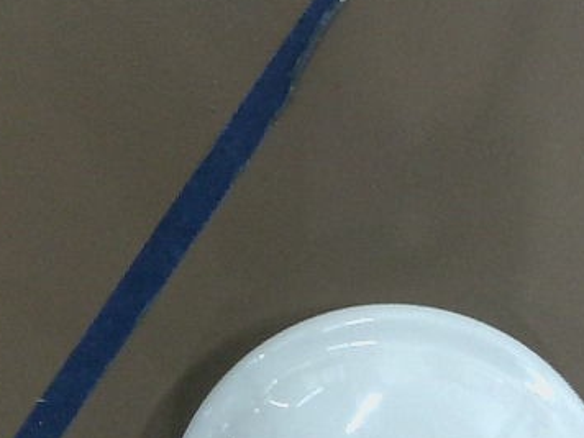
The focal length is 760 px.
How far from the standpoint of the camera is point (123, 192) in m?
0.19

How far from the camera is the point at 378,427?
6.85 inches

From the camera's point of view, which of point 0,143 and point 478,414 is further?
point 0,143

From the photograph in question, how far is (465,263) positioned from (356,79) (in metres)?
0.05

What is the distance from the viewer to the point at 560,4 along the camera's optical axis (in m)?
0.18

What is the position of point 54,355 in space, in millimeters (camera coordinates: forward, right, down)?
(195, -58, 33)

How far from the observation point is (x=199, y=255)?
191 millimetres

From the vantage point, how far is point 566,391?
0.17 metres

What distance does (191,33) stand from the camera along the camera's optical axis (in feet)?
0.62

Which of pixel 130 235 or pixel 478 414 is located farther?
pixel 130 235

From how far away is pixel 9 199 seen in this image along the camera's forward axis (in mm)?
195

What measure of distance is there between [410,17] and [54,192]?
0.10 m

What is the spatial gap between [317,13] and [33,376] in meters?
0.11

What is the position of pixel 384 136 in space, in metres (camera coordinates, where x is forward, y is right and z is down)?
(0.185, 0.023, -0.020)

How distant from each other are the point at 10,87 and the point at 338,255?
3.61 inches

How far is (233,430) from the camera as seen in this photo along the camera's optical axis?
0.18m

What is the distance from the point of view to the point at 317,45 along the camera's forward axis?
18.6 cm

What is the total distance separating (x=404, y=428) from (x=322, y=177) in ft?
0.20

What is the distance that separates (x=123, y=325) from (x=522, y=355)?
0.10 meters

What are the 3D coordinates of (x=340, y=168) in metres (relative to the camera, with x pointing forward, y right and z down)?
(0.186, 0.012, -0.012)
